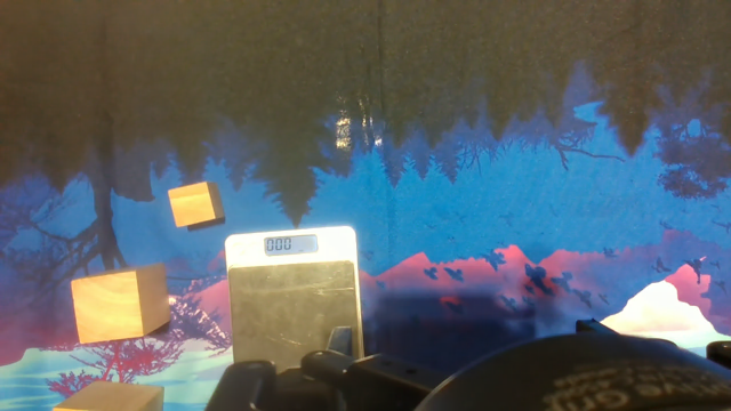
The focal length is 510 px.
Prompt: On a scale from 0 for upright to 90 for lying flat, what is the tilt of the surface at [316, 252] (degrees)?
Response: 81

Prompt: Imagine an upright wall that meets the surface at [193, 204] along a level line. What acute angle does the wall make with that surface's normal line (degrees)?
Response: 0

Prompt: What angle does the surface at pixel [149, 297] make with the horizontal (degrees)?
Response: 89

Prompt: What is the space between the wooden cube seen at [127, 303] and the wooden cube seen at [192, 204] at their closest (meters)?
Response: 0.038

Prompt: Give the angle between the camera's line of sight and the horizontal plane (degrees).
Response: 89

